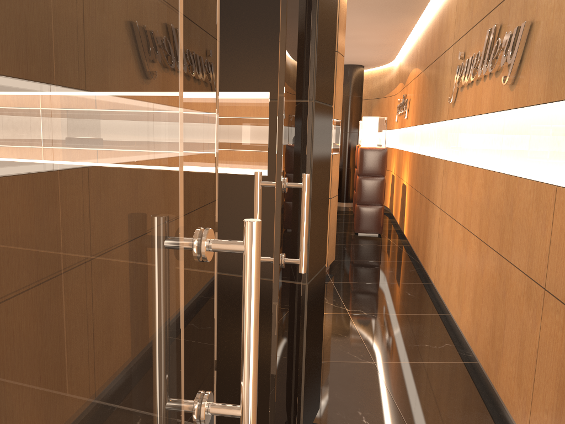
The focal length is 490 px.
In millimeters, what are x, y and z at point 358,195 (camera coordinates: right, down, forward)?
(1285, -276, 8287)

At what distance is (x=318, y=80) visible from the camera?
229 centimetres

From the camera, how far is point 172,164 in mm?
534

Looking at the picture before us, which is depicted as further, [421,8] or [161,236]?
[421,8]

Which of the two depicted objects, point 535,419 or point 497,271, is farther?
point 497,271

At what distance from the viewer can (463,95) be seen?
4.38 m

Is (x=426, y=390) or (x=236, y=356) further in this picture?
(x=426, y=390)

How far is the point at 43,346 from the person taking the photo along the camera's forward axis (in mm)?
316

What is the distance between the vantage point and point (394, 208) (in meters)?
9.81

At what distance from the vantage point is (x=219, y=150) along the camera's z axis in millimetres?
2449

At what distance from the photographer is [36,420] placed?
31cm

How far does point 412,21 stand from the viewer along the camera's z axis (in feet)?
23.0

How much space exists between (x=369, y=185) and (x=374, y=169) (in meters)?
0.27

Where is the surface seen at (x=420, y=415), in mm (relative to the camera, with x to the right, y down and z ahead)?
(836, 1230, 2961)

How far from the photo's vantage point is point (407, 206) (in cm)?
786

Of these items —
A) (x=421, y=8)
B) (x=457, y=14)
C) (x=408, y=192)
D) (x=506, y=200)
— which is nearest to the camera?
(x=506, y=200)

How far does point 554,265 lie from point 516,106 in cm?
111

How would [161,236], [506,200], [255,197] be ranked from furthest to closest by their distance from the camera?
[506,200], [255,197], [161,236]

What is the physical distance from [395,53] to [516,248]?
301 inches

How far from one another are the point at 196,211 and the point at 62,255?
0.99ft

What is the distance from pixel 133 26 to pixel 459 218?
4204mm

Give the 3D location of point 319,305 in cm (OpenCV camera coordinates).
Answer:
(20, 51, 268)

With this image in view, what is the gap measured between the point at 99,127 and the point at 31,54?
0.29 ft
